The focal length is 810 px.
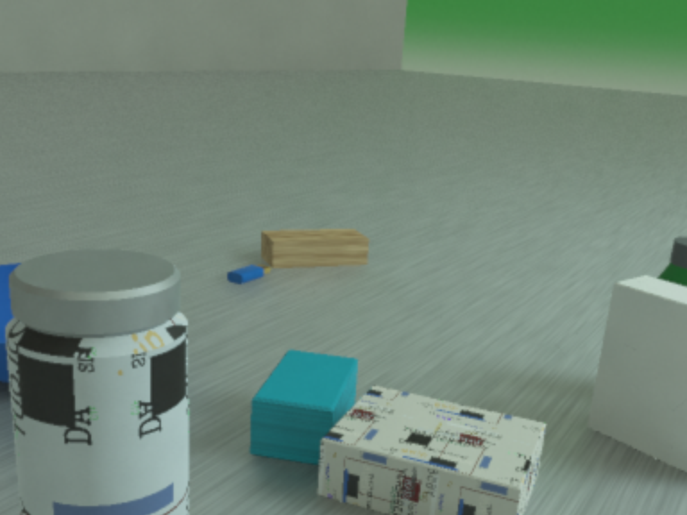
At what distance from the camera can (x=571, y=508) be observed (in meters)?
0.372

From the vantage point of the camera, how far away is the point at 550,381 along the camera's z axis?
51.9 centimetres

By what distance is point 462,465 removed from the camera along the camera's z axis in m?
0.345

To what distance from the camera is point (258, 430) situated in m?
0.396

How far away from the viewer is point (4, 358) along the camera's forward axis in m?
0.420

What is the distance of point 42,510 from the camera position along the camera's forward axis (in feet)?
0.875

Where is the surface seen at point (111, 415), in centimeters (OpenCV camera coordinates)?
(-7.4, 5.1, 25.6)

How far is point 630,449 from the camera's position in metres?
0.434

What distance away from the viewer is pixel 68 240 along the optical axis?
2.556 feet

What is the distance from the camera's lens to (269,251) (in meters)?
0.739
